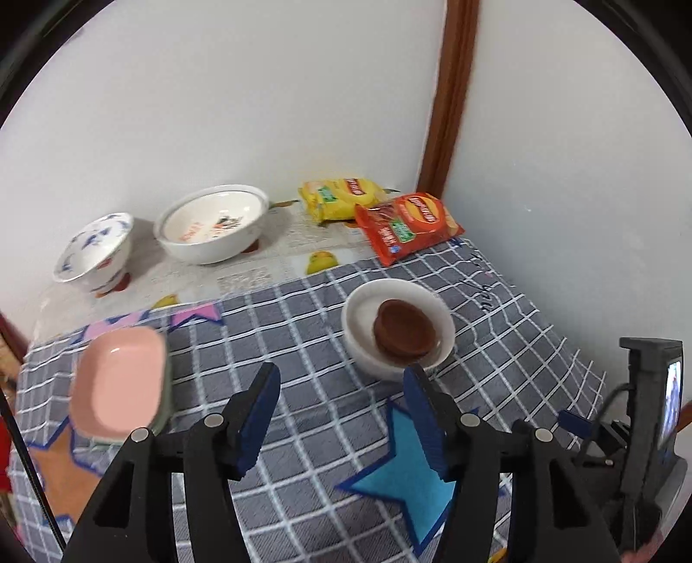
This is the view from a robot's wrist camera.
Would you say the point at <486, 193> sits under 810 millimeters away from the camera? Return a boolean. true
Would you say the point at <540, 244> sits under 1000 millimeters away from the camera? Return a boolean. true
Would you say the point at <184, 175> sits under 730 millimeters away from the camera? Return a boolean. true
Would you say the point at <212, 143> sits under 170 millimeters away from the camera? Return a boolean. false
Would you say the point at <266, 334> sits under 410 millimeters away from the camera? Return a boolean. true
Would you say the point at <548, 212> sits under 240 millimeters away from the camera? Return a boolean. false
